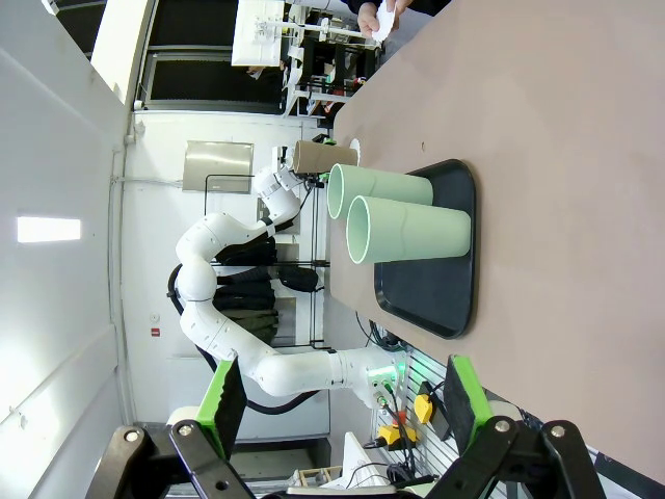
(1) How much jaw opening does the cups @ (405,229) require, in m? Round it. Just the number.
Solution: 0.07
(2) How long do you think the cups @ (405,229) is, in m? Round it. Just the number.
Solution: 0.17
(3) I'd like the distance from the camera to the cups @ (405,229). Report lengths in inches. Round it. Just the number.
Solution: 18
